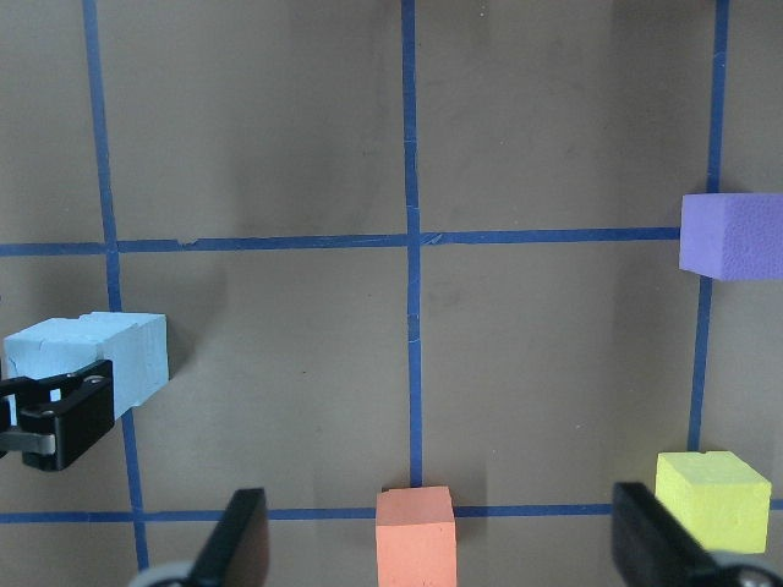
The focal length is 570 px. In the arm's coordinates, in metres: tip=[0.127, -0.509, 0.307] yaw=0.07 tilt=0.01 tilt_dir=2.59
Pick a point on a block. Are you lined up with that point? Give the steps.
Block: at (732, 231)
Where the gripper would land: (413, 324)
Gap right in the picture: about 0.220 m
Gap up in the picture: about 0.070 m
Picture right, in the arm's axes = (cos(yaw), sin(yaw)) = (cos(0.07), sin(0.07)) = (0.998, 0.070)
Picture up, in the arm's axes = (-sin(yaw), cos(yaw)) = (-0.070, 0.998)
Move = gap right * picture right + gap up * picture up = 0.220 * (0.998, 0.070) + 0.070 * (-0.070, 0.998) = (0.215, 0.085) m
New position = tip + move = (0.127, -0.509) + (0.215, 0.085) = (0.342, -0.424) m
Distance to move = sqrt(0.215^2 + 0.085^2) = 0.231 m
Lined up (within 0.02 m)? 0.231 >= 0.02, so no
